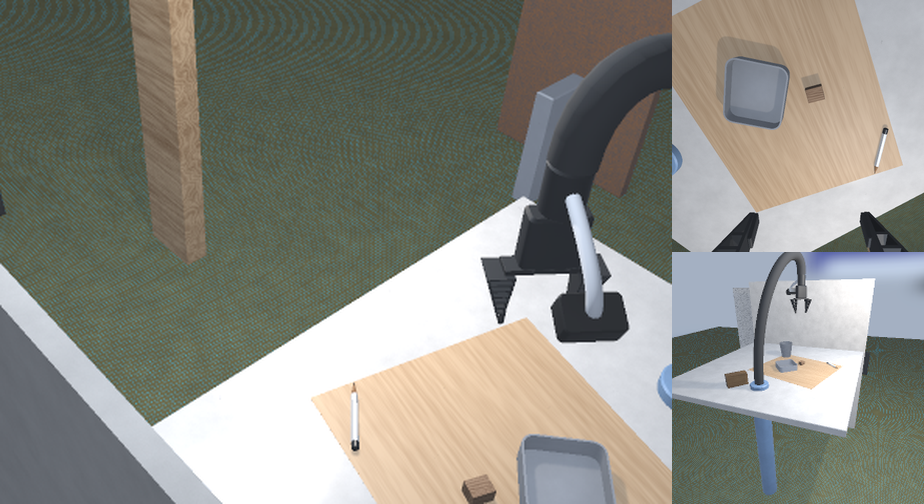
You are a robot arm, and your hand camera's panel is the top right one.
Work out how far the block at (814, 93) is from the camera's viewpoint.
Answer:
around 38.8 centimetres
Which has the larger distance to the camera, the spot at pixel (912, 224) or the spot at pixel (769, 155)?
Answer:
the spot at pixel (912, 224)
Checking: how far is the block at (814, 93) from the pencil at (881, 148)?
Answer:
around 18.4 centimetres
